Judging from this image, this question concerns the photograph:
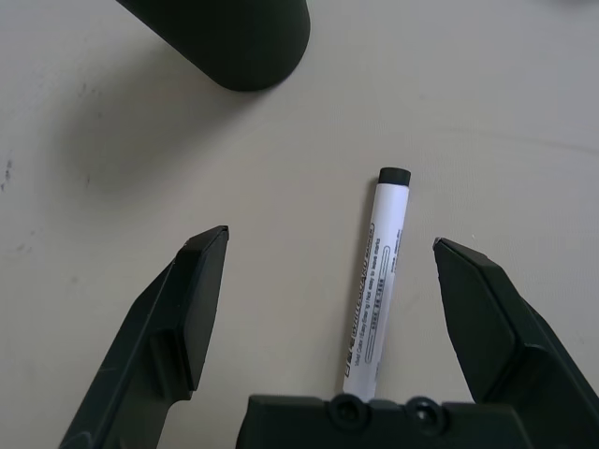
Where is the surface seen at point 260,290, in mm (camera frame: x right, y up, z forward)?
(-18, -31, 175)

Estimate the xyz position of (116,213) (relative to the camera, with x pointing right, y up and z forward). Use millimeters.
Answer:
(-98, 7, 197)

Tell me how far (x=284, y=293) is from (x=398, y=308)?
5.2cm

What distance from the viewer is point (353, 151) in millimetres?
171

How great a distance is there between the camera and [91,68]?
0.209m

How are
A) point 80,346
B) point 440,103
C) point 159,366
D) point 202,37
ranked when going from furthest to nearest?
1. point 80,346
2. point 440,103
3. point 202,37
4. point 159,366

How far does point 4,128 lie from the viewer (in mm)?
219

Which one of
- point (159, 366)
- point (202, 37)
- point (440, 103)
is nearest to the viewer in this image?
point (159, 366)

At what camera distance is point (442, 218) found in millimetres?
160

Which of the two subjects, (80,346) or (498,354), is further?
(80,346)

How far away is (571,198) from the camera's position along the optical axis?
0.149 meters

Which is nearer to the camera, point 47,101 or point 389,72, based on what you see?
point 389,72

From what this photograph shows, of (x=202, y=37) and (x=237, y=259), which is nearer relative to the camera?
(x=202, y=37)

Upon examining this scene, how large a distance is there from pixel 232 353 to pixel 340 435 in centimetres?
13.0

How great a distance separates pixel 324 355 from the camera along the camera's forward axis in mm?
166

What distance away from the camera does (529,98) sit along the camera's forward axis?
156 mm

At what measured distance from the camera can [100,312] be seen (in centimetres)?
19.3

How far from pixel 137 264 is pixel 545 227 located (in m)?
0.192

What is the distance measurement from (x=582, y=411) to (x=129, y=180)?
20.2 cm

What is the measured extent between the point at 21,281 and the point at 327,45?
8.34 inches

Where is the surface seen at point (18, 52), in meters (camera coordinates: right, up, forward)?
(-0.171, 0.106, 0.222)

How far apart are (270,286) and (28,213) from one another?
0.152 metres

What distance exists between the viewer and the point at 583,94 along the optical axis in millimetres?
152
